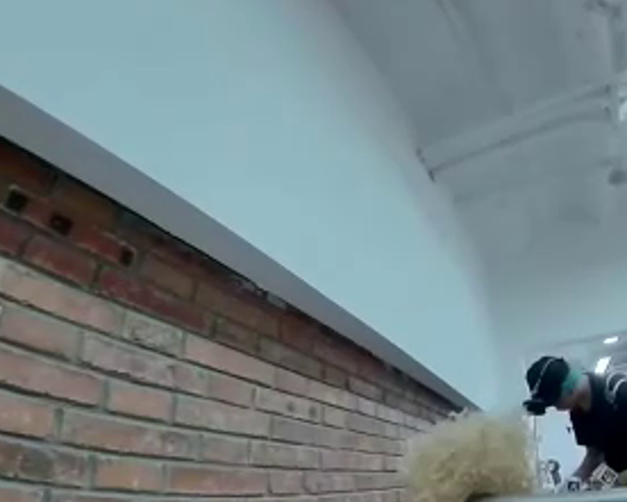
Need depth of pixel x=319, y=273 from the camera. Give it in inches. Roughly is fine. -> The depth is 31 inches.
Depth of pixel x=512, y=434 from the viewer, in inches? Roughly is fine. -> Somewhere near 4 inches.
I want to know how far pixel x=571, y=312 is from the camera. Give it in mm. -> Estimated at 2710 millimeters.
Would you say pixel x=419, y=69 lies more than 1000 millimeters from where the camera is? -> Yes
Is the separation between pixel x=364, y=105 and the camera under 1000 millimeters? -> No
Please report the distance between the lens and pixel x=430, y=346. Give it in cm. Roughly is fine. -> Around 128 centimeters.
